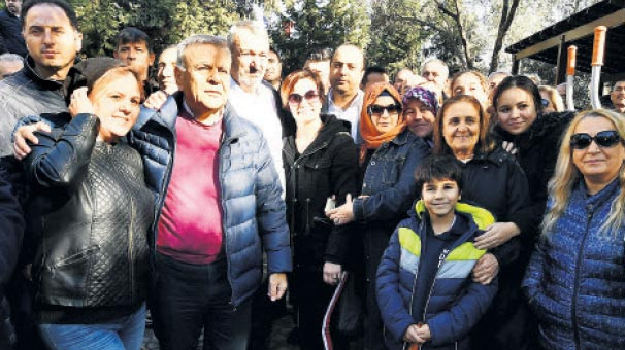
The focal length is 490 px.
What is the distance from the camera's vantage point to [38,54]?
8.86 feet

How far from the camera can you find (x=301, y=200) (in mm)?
3455

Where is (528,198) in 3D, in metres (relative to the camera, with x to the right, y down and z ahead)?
(1.25, 0.13, 2.83)

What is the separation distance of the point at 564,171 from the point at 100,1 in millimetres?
13740

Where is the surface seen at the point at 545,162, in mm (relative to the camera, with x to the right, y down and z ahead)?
(1449, -80, 3051)

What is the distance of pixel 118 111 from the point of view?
7.66 ft

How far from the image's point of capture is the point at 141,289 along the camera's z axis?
2.33 m

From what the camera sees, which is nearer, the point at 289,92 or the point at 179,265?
the point at 179,265

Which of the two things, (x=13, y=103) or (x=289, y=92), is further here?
(x=289, y=92)

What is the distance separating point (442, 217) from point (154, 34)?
14.1 meters

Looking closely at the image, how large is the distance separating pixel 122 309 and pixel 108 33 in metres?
12.6

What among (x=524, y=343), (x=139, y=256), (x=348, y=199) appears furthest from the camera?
(x=348, y=199)

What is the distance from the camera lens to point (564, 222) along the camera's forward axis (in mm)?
2527

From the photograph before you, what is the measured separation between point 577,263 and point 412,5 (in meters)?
28.9

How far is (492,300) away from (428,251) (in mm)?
442

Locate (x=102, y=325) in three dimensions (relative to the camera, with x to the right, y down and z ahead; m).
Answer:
(-0.94, 0.67, 2.18)

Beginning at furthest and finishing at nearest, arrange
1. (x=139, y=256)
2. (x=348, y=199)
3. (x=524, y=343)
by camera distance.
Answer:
(x=348, y=199) → (x=524, y=343) → (x=139, y=256)

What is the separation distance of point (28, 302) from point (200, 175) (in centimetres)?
102

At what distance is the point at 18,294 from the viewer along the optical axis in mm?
2330

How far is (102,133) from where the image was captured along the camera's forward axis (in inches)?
92.0

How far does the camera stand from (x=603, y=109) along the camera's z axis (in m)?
2.61

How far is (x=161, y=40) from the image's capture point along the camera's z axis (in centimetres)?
1502
